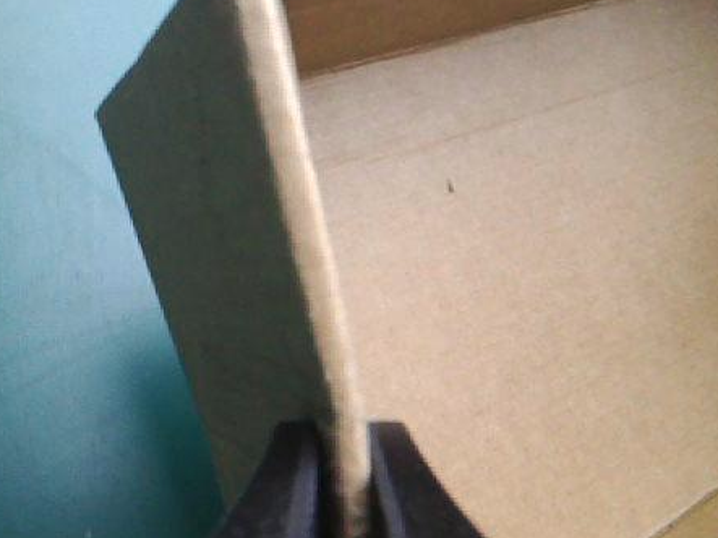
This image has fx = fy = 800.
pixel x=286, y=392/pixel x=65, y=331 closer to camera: Pixel x=286, y=392.
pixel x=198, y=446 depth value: 32.3 cm.
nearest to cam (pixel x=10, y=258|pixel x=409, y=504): Pixel x=409, y=504.
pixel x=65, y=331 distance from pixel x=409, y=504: 26.0 cm.
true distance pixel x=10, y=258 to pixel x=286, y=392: 24.0 cm.
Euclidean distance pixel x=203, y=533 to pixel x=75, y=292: 11.0 cm.
